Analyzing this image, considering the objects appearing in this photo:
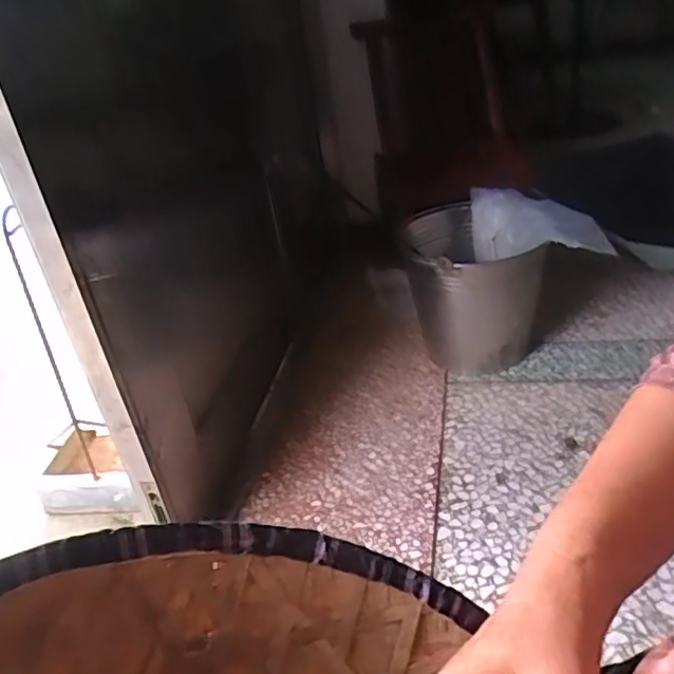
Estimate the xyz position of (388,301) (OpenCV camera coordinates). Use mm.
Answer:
(128, -89, 1541)

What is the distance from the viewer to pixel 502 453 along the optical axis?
1.120 metres

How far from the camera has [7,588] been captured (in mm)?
299

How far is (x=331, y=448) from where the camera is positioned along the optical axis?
47.05 inches

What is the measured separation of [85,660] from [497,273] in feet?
3.186

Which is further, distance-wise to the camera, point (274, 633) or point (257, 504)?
point (257, 504)

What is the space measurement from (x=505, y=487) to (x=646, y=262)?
2.754 ft

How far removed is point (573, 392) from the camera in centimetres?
124.7

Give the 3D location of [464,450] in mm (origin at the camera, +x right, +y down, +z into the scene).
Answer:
(236, 211, 1141)

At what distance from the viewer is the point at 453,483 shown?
1075 millimetres

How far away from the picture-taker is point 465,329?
3.951 ft

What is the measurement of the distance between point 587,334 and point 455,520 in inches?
24.75

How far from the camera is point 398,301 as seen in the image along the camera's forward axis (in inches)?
60.09

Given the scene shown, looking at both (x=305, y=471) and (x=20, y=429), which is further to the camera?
(x=20, y=429)

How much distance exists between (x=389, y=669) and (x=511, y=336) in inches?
39.92

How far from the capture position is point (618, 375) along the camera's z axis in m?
1.267

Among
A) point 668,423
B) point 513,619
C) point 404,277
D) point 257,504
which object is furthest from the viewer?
point 404,277

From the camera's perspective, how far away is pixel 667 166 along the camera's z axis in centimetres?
169.4

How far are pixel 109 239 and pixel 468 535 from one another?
3.506 ft

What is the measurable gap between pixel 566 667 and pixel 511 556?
2.470ft

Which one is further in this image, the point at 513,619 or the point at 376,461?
the point at 376,461

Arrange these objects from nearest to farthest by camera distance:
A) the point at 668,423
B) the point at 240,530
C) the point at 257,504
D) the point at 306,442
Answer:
the point at 668,423
the point at 240,530
the point at 257,504
the point at 306,442

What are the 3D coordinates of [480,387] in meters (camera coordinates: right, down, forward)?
(0.302, 0.106, 1.298)
